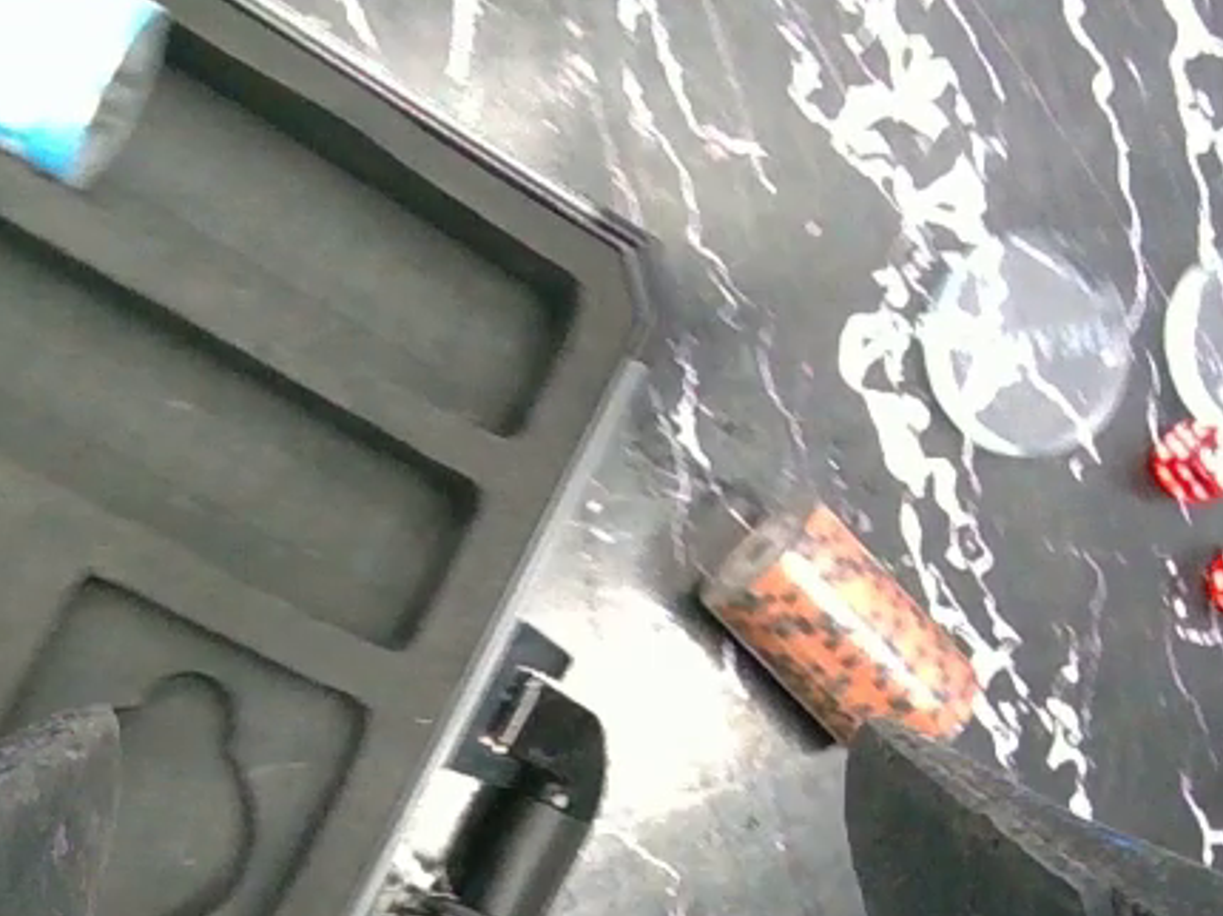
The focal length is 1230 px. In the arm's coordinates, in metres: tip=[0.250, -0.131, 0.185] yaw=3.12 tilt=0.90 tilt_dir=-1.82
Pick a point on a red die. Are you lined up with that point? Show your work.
Red die: pixel (1198, 450)
Where the gripper would land if lowered vertically: (336, 668)
Gap right in the image ≈ 0.265 m
Gap up in the image ≈ 0.058 m
Image right, in the arm's axes = (cos(yaw), sin(yaw)) = (cos(3.12), sin(3.12)) = (-1.000, 0.022)
Image up, in the arm's axes = (-sin(yaw), cos(yaw)) = (-0.022, -1.000)
Move = gap right * image right + gap up * image up = 0.265 * (-1.000, 0.022) + 0.058 * (-0.022, -1.000) = (-0.266, -0.052) m
New position = tip + move = (0.250, -0.131) + (-0.266, -0.052) = (-0.016, -0.183) m
Distance to move = sqrt((-0.266)^2 + (-0.052)^2) = 0.271 m
Lined up (within 0.02 m)? 0.271 >= 0.02, so no
